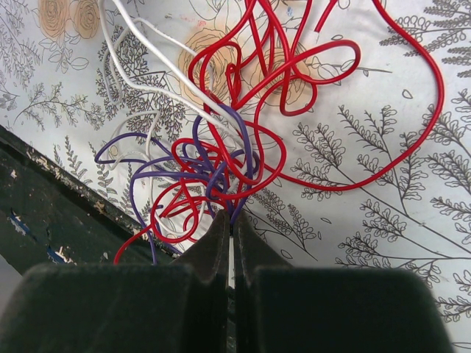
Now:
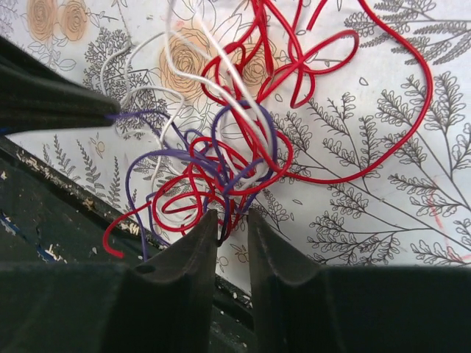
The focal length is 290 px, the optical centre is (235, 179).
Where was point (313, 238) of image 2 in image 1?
[342, 260]
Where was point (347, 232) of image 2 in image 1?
[381, 255]
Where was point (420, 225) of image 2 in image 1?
[466, 254]
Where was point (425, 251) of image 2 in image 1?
[469, 283]
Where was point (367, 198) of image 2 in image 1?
[405, 221]
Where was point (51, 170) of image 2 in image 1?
[62, 170]
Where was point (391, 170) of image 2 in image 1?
[435, 193]
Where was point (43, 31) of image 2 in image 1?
[54, 28]
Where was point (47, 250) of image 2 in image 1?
[57, 252]
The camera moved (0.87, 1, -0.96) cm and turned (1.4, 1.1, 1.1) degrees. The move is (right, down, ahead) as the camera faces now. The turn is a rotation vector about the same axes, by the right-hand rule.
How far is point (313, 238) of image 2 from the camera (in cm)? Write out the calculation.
Same point in image 1: (342, 260)
Lens distortion: small
With the camera's turn undone = (342, 260) rotated by (-1.4, -1.1, -1.1) degrees = (338, 265)
Shift in y = 265 - 238 = 27 px
Pixels from centre = 265 - 179 = 86 px
Depth = (focal length · move down - pixels from centre · move ahead) / shift = (290 · 1 - 86 · (-0.96)) / 27 = (290 - (-82.56)) / 27 = 372.56 / 27 = 13.8 cm
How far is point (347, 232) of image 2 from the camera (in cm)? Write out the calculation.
Same point in image 1: (381, 255)
Lens distortion: small
With the camera's turn undone = (381, 255) rotated by (-1.4, -1.1, -1.1) degrees = (377, 259)
Shift in x = 377 - 347 = 30 px
Pixels from centre = 377 - 235 = 142 px
Depth = (focal length · move right - pixels from centre · move ahead) / shift = (290 · 0.87 - 142 · (-0.96)) / 30 = (252.3 - (-136.32)) / 30 = 388.62 / 30 = 13.0 cm
